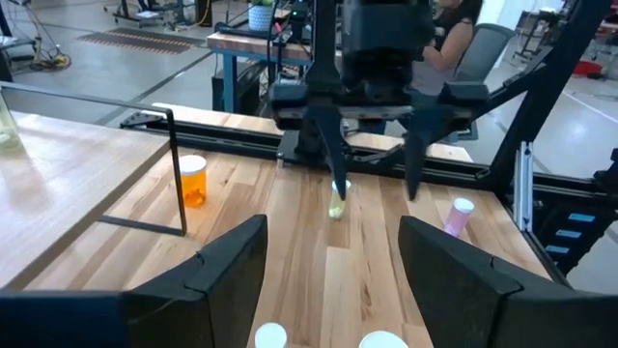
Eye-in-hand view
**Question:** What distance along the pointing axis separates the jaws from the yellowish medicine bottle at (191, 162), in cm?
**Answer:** ~33.3 centimetres

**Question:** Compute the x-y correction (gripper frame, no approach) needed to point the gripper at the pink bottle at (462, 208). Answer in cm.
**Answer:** right: 20.1 centimetres and down: 13.6 centimetres

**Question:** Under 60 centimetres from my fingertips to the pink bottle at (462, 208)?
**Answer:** yep

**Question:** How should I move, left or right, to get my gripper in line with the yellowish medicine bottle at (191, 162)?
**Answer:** left

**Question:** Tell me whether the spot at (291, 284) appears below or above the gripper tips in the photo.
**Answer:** below

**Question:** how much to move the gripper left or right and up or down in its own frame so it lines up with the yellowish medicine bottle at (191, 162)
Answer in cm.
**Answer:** left: 18.4 centimetres and down: 8.0 centimetres

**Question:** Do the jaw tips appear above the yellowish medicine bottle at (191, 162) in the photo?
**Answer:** nope

